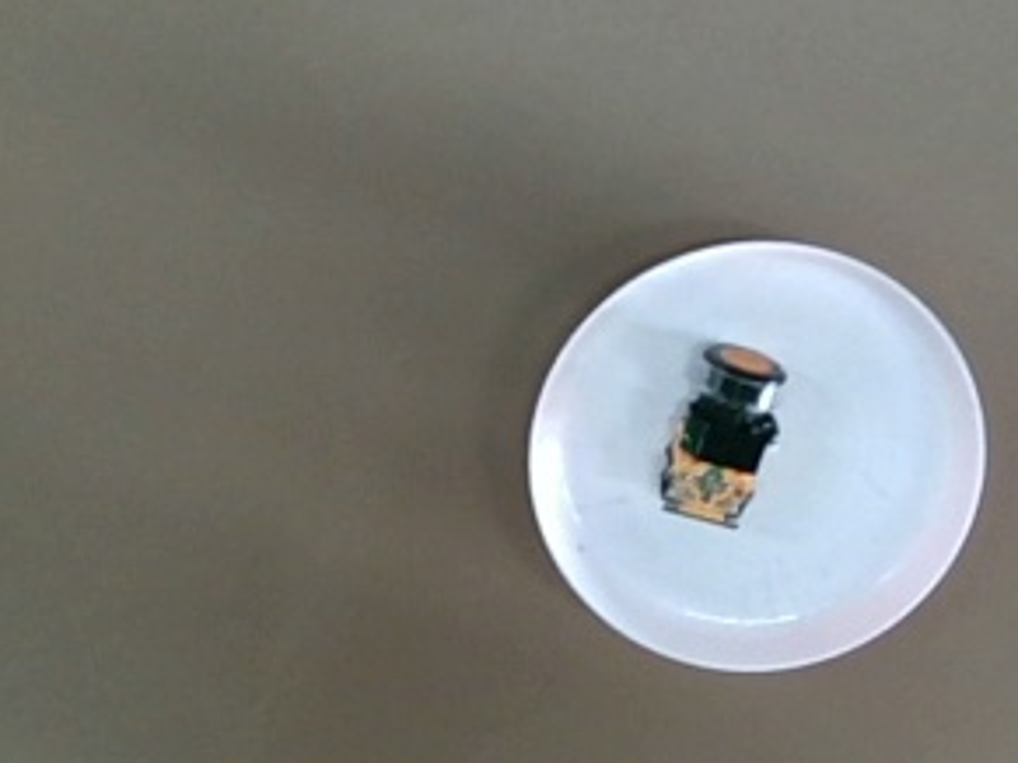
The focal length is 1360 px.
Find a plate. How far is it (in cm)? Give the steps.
Pixel: (858, 519)
Opposite edges: (529, 456), (984, 456)
Apparent size = 984 - 529 = 455 px
Actual size ~ 18.7 cm
Depth = focal length * actual size / apparent size = 1360 * 18.7 / 455 = 55.9 cm
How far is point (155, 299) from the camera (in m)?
0.554
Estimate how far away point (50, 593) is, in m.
0.587
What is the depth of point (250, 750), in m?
0.607
